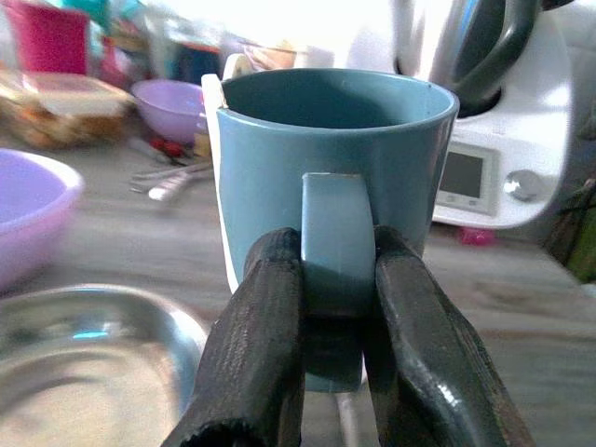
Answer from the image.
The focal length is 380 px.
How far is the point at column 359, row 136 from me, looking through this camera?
about 8.4 cm

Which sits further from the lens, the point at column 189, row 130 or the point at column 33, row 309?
the point at column 189, row 130

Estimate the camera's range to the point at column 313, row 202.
about 8.2 cm

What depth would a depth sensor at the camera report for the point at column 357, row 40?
about 47.1 cm

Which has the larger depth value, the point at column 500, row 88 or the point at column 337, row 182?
the point at column 500, row 88

